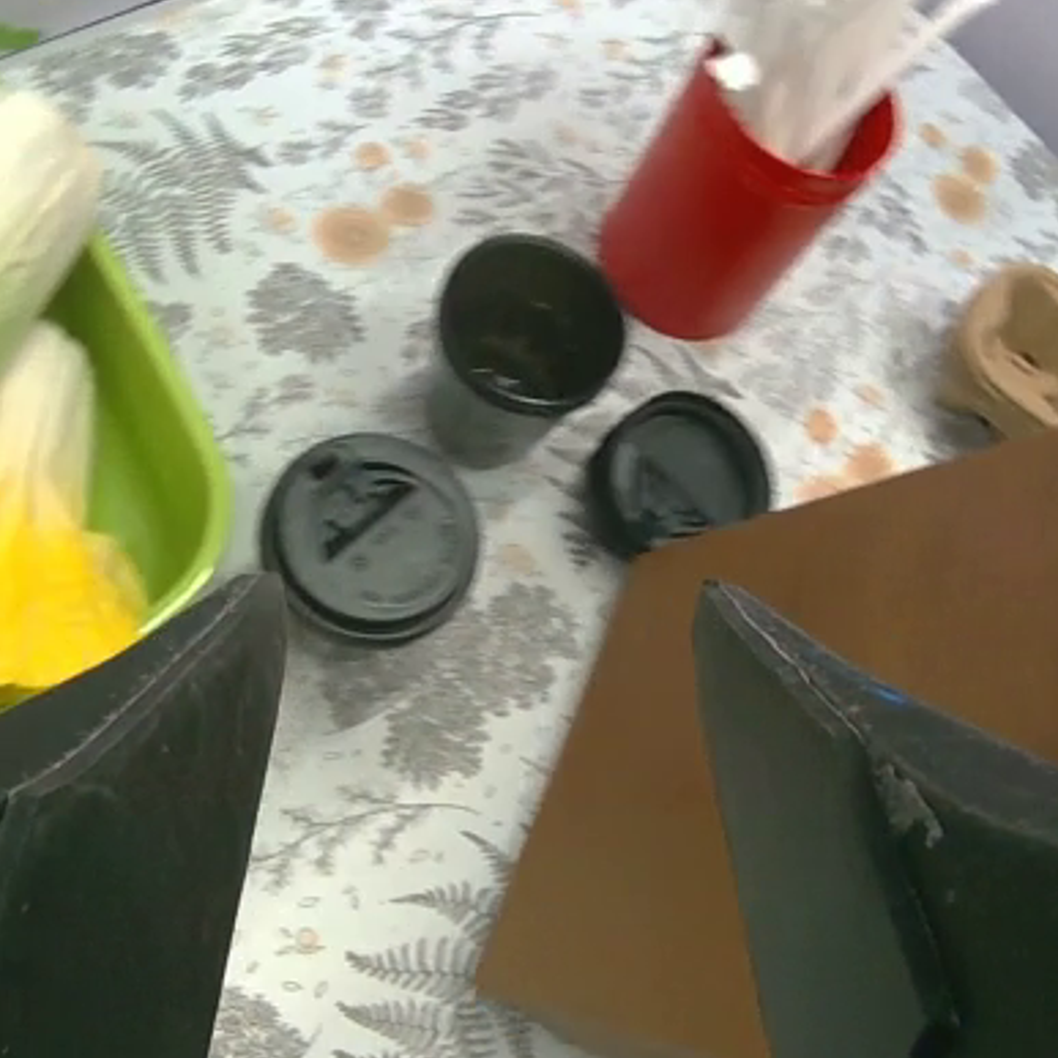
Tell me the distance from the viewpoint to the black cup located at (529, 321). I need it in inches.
21.5 inches.

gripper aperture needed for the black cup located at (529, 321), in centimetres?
8.4 centimetres.

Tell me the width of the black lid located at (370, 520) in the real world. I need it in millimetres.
86 millimetres.

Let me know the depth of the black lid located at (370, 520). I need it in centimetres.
42.8 centimetres.

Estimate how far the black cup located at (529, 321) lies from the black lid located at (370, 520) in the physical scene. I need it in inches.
6.5 inches.

